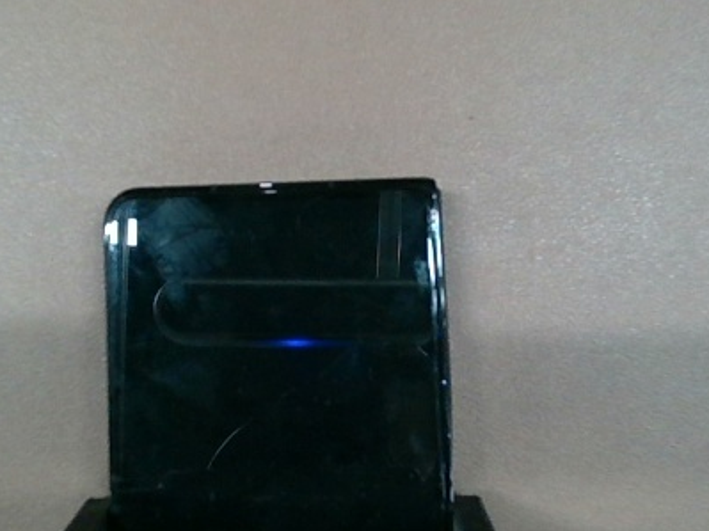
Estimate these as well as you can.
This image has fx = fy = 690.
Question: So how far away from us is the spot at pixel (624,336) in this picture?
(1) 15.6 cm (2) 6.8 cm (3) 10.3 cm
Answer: (1) 15.6 cm

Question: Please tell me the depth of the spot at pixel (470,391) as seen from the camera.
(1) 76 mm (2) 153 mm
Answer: (2) 153 mm

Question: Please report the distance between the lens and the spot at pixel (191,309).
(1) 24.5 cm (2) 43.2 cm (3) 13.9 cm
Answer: (3) 13.9 cm

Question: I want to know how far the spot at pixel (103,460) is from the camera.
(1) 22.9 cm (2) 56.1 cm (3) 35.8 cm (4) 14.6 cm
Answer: (4) 14.6 cm

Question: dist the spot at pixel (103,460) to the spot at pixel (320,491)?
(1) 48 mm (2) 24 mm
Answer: (1) 48 mm

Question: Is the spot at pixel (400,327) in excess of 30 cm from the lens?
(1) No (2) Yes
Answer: (1) No

